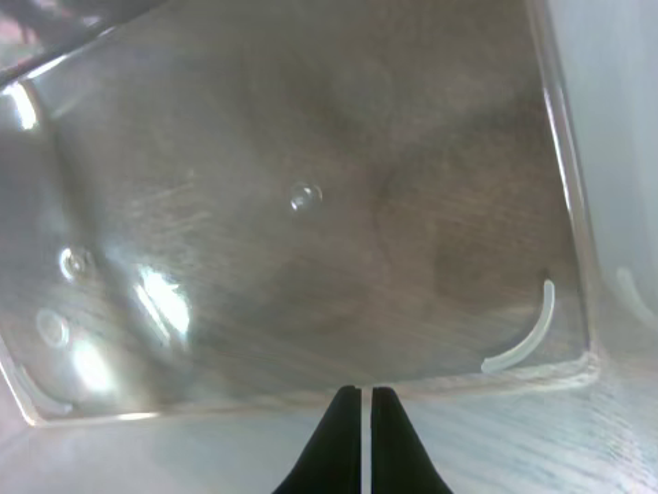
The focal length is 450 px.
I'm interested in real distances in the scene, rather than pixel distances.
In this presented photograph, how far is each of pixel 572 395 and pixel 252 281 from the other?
0.413 ft

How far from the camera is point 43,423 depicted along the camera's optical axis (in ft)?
0.857

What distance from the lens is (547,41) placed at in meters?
0.125

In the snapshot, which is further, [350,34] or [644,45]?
[350,34]

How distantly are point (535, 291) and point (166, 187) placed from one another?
0.487ft

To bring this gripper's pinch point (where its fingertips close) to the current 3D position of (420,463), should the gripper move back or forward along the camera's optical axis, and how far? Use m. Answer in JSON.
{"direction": "back", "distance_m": 0.033}

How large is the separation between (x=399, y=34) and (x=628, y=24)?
0.066 m

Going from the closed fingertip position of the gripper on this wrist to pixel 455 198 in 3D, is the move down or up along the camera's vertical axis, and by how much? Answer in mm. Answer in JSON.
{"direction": "up", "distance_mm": 51}

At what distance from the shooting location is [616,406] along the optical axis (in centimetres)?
14.1

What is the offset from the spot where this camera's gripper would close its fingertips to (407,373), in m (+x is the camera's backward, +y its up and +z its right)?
(-0.073, -0.014, 0.023)

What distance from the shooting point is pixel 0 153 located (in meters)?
0.222

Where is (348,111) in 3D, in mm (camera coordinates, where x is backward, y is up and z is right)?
(-152, 46, 7)

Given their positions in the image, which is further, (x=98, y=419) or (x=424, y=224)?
(x=98, y=419)

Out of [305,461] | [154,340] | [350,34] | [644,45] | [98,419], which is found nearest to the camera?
[305,461]

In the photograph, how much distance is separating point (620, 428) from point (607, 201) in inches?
3.06

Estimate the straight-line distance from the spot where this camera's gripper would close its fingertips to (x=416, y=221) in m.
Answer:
0.076

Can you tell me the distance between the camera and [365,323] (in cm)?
16.9

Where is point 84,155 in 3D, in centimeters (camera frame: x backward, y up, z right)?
(-20.3, 4.0, -10.7)

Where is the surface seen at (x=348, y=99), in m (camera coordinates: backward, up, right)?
(-0.151, 0.050, 0.007)

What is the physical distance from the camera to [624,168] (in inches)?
4.92

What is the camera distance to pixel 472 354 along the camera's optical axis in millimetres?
156

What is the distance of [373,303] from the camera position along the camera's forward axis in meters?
0.166

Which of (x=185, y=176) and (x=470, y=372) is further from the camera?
(x=185, y=176)

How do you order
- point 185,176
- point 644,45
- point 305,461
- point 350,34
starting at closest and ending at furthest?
point 305,461 → point 644,45 → point 350,34 → point 185,176

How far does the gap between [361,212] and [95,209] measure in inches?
4.96

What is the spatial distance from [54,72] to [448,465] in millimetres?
231

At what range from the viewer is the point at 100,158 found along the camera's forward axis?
19.9cm
